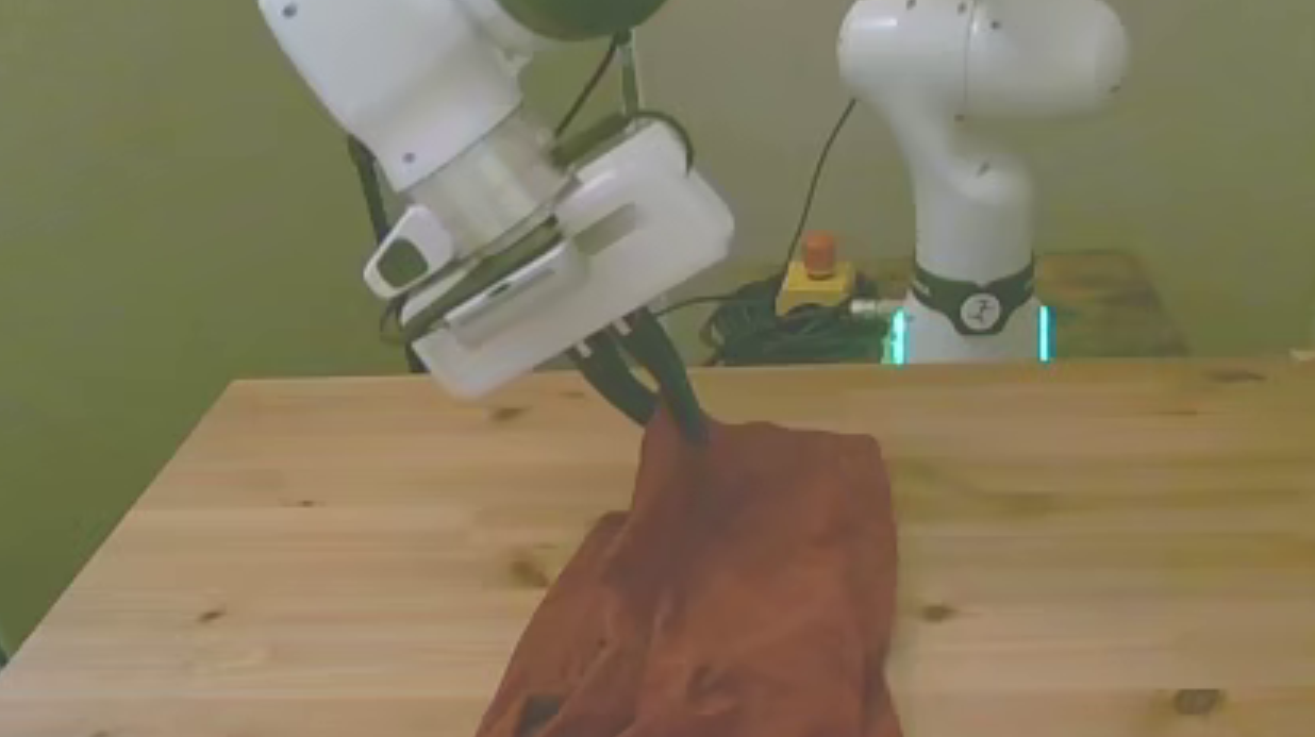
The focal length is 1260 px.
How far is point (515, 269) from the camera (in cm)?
70.8
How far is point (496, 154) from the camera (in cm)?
65.2
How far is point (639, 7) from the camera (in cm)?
61.0
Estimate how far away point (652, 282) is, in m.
0.703
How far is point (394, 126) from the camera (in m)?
0.639
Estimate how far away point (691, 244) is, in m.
0.687
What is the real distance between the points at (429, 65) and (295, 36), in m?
0.065
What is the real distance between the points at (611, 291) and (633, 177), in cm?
7.1
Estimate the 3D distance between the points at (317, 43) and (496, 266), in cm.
14.2
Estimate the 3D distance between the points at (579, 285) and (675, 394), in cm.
8.9
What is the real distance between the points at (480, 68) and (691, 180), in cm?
12.3
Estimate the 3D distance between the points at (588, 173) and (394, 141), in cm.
10.0
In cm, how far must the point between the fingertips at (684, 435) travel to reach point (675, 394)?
3.7
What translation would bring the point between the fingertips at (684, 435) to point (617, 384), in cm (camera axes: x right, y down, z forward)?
-3.8, -3.0, -3.0
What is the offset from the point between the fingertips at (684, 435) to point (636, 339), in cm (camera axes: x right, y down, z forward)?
-2.4, -5.5, -4.8
